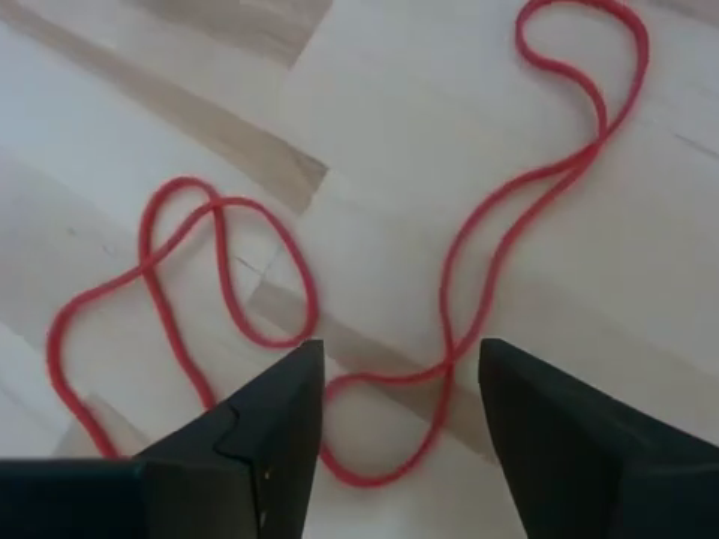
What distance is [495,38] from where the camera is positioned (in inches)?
5.17

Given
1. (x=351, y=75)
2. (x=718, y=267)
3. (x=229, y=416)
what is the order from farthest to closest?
(x=351, y=75)
(x=718, y=267)
(x=229, y=416)

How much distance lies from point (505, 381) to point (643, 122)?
3.12 inches

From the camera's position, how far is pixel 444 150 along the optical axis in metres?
0.129

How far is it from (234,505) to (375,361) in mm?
74

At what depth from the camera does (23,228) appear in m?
0.148

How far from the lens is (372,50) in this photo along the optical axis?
0.137 metres

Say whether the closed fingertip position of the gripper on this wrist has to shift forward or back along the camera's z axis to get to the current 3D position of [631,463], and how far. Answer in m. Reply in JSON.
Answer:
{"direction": "back", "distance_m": 0.053}

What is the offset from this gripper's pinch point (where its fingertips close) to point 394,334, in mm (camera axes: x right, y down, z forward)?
(-2, -4, 13)

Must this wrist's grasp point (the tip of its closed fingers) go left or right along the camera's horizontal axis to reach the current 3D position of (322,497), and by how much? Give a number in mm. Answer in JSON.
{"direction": "left", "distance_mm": 20}

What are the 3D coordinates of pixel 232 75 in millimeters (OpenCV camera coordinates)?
(-37, -57, 144)

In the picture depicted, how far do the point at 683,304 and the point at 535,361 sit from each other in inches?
1.89

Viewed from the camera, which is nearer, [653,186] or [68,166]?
[653,186]

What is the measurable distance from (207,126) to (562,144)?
0.099m

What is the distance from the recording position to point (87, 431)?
0.436 ft

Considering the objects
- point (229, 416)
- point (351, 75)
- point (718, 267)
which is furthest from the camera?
point (351, 75)

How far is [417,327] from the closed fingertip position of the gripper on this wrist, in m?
0.014

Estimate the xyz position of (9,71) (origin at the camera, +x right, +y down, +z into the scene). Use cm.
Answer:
(-11.5, -6.5, 15.9)

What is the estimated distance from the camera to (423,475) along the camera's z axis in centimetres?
11.6

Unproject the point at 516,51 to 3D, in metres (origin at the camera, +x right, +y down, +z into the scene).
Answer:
(0.042, -0.058, 0.130)

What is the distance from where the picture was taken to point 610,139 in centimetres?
12.1

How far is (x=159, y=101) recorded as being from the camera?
0.147m

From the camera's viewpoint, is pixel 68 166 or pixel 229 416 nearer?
pixel 229 416

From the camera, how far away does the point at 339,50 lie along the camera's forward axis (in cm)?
13.9

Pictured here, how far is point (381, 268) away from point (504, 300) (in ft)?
0.104

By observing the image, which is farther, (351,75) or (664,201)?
(351,75)

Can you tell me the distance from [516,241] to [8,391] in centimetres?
14.8
